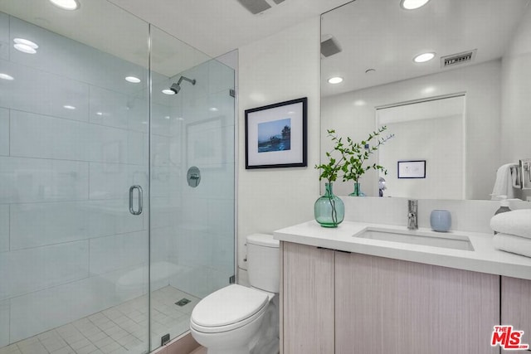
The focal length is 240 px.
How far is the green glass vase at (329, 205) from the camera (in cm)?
140.5
